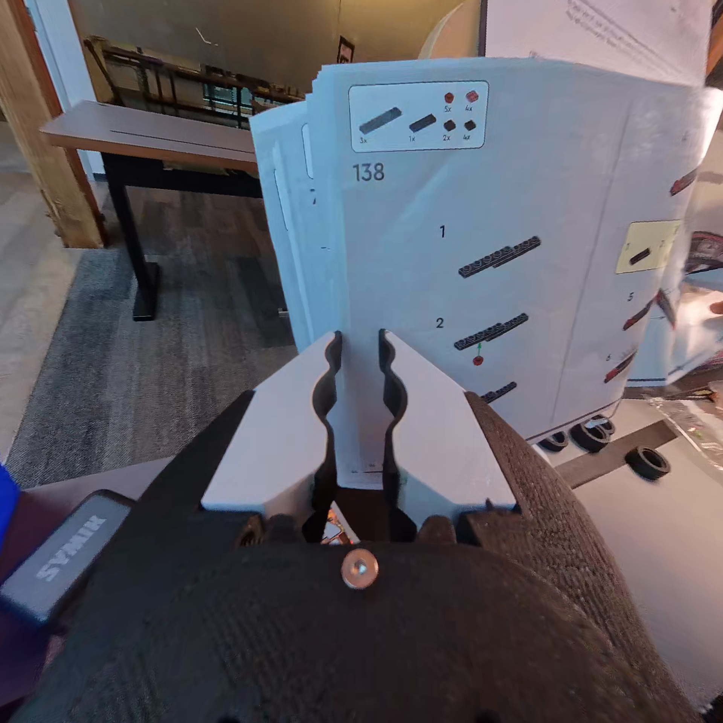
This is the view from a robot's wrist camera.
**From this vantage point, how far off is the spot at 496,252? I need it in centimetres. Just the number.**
13.4

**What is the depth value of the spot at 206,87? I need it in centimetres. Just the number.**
261.3

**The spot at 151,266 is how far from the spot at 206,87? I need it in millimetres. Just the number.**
2008

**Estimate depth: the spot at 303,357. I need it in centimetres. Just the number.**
11.0

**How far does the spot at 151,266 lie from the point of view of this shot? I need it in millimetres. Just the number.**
1753

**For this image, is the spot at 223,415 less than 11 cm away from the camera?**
yes

